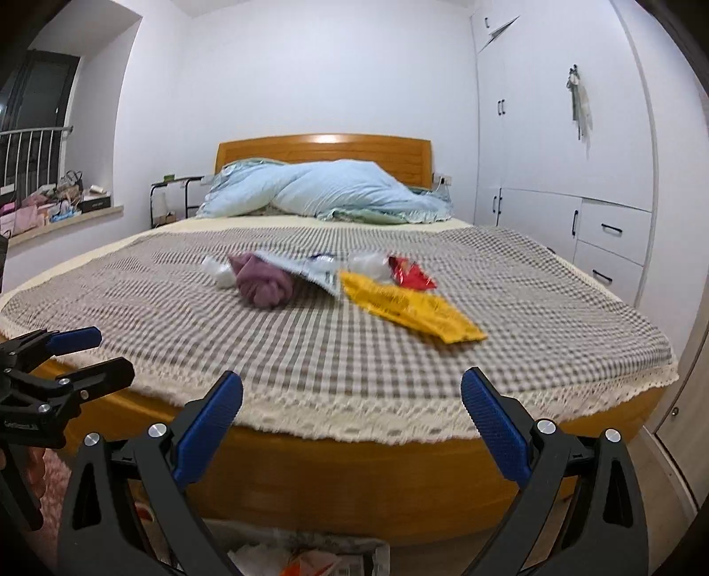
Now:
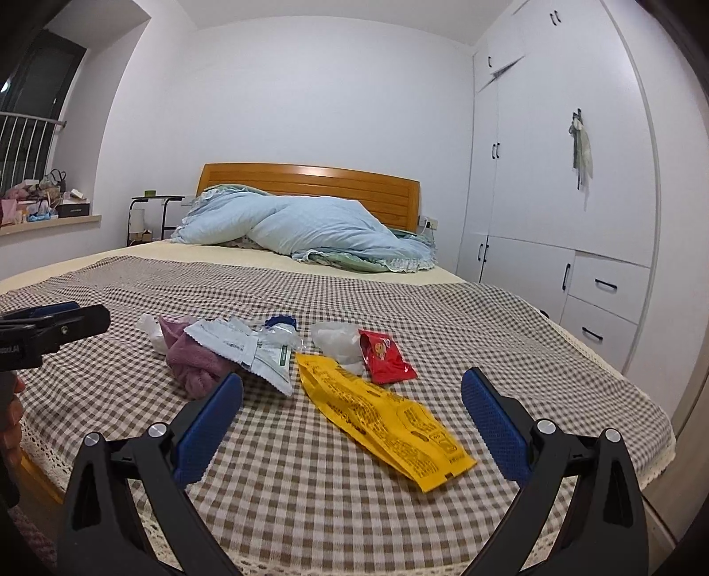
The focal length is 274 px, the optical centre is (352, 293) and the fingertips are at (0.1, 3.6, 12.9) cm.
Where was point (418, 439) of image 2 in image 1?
[440, 317]
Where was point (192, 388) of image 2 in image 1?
[260, 297]
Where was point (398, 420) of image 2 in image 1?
[424, 306]
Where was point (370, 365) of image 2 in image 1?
[398, 279]
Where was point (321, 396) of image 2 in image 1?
[363, 296]
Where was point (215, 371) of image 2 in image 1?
[280, 281]
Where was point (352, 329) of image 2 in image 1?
[381, 254]
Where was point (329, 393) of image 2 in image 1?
[368, 291]
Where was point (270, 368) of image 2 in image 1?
[321, 279]
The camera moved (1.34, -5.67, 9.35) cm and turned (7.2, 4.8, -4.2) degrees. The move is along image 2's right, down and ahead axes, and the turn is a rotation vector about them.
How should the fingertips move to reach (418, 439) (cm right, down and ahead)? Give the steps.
In image 1: (440, 317)
Lens distortion: too large to triangulate
Depth by eye ≈ 21.0 cm
Right of the camera ≈ 5.8 cm
Down from the camera ≈ 12.8 cm
From the fingertips = (right, down, depth) − fingertips = (5.8, 12.8, 21.0) − (0.1, 3.6, 12.9) = (5.7, 9.2, 8.1) cm
Between the fingers? no
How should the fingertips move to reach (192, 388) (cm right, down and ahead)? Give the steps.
In image 1: (260, 297)
Lens distortion: too large to triangulate
Depth by eye ≈ 22.2 cm
Right of the camera ≈ -15.7 cm
Down from the camera ≈ 9.2 cm
From the fingertips = (right, down, depth) − fingertips = (-15.7, 9.2, 22.2) − (0.1, 3.6, 12.9) = (-15.8, 5.6, 9.3) cm
Between the fingers? no
